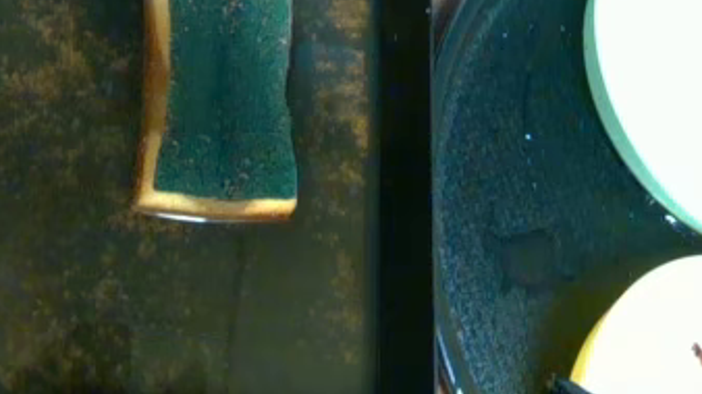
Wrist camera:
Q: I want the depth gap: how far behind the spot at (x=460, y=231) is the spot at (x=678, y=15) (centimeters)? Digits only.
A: 6.5
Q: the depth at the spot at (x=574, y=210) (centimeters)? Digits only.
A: 31.2
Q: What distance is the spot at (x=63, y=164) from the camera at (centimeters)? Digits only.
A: 23.3
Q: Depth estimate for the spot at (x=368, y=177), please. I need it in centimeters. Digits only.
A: 27.8
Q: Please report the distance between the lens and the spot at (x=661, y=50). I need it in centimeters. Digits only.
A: 34.4
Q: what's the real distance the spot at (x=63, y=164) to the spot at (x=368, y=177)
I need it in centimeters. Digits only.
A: 11.9
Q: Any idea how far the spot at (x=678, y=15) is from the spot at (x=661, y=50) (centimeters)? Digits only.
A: 2.3
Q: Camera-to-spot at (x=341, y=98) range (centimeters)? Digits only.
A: 28.1
